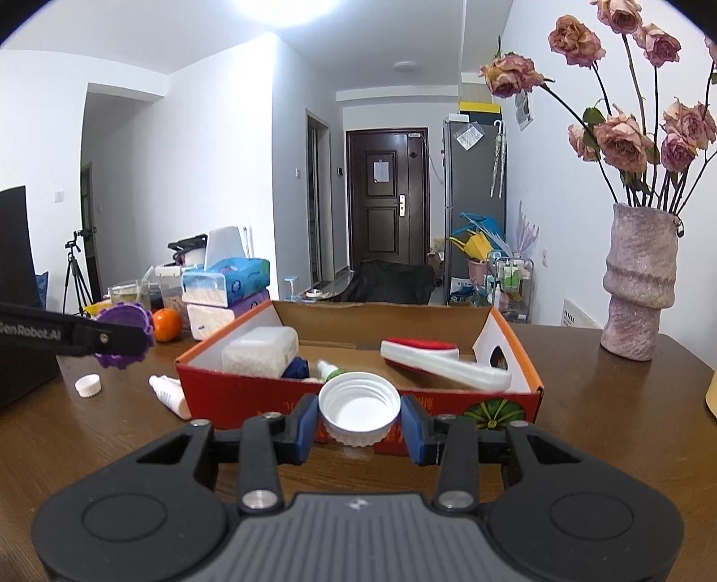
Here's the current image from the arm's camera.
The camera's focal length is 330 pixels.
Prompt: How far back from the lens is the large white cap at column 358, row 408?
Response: The camera is 14.7 cm from the large white cap at column 358, row 408.

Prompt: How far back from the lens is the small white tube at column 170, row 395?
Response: The camera is 31.1 cm from the small white tube at column 170, row 395.

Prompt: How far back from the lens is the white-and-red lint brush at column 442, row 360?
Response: The camera is 29.8 cm from the white-and-red lint brush at column 442, row 360.

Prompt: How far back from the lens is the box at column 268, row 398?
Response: The camera is 27.3 cm from the box at column 268, row 398.

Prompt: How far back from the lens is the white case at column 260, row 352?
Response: The camera is 33.4 cm from the white case at column 260, row 352.

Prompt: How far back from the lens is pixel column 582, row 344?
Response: The camera is 47.7 cm from pixel column 582, row 344.

